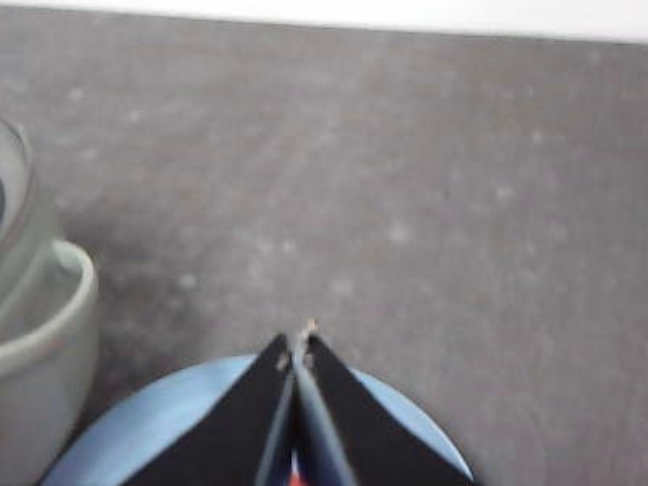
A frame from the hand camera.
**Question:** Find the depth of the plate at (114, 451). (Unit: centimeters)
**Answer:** Around 35.8 cm.

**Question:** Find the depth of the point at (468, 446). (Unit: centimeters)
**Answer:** Around 36.8 cm.

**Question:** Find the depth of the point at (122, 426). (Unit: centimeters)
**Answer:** Around 36.2 cm.

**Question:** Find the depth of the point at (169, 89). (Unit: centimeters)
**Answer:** Around 68.6 cm.

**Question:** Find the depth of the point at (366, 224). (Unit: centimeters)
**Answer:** Around 50.9 cm.

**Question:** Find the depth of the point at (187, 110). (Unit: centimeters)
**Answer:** Around 65.1 cm.

